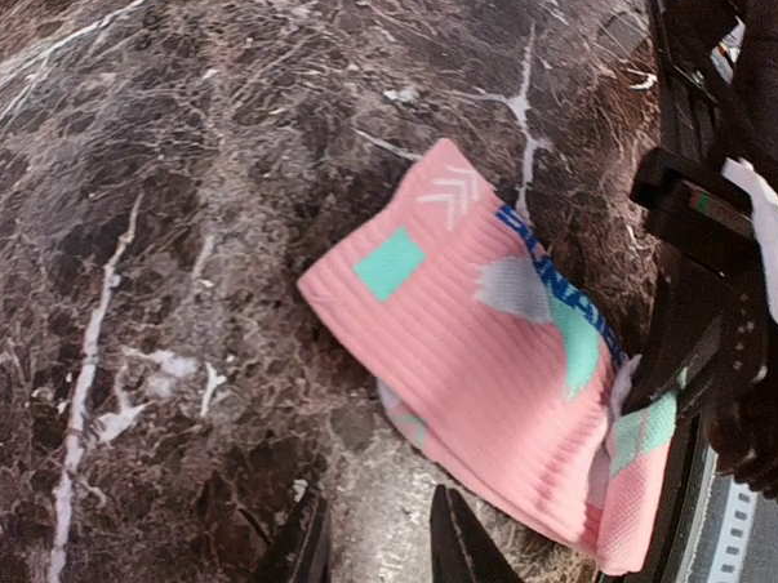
Suppose you drive the end effector forward by 0.1 m. Would you still come up short of the pink sock? True or false?
=> False
Where's the pink sock relative to the claw, left or right?
=> Right
